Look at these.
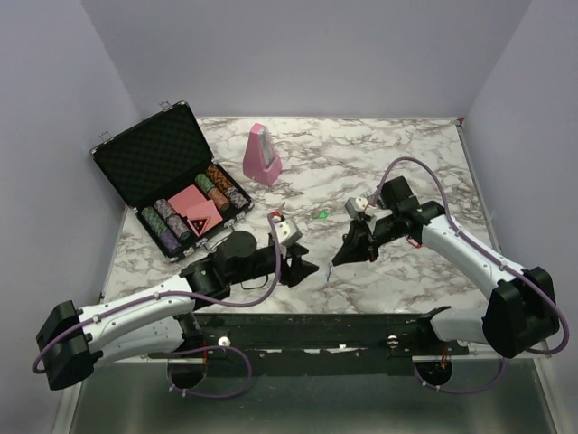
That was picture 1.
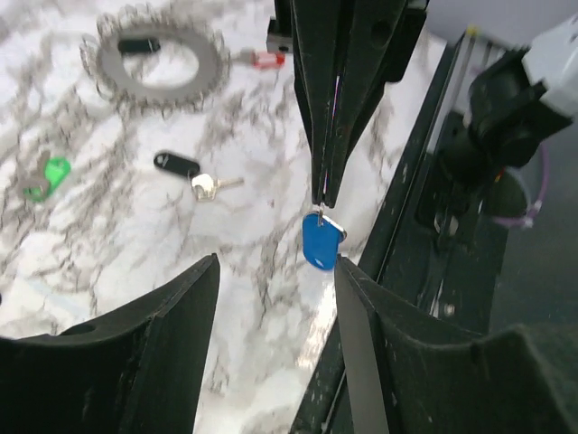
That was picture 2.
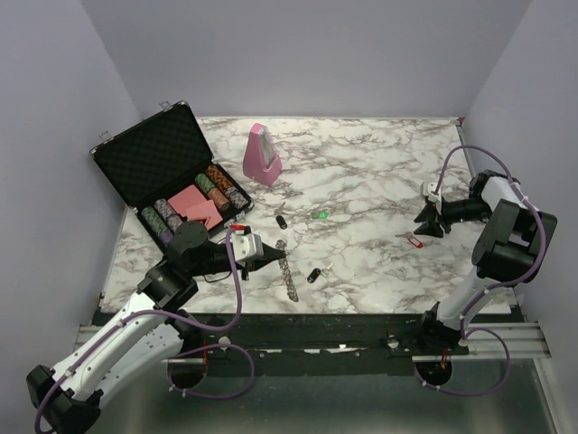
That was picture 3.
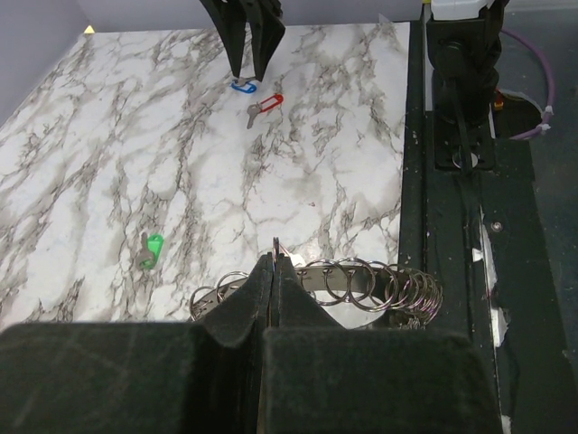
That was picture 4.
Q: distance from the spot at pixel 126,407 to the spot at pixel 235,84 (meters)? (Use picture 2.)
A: Around 0.415 metres, point to point.
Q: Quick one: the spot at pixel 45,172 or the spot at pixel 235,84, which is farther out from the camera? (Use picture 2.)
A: The farther one is the spot at pixel 235,84.
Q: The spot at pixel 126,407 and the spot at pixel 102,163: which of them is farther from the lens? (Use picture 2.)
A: It's the spot at pixel 102,163.
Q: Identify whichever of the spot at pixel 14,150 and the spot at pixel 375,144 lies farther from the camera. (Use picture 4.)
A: It's the spot at pixel 14,150.
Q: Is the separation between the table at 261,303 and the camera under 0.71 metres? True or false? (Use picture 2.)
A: True.
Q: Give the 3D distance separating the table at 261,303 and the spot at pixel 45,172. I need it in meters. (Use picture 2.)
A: Roughly 0.236 metres in a straight line.
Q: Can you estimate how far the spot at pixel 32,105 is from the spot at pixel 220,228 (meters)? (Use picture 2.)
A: 0.230 metres or so.
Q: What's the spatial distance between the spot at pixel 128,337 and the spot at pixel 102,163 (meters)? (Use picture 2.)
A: Straight line: 0.327 metres.
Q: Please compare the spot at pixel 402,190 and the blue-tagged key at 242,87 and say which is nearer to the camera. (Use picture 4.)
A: The spot at pixel 402,190, by the look of it.
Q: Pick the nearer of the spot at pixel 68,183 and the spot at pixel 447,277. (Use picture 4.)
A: I'd say the spot at pixel 447,277.
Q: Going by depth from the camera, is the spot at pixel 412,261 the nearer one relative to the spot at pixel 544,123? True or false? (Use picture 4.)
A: True.
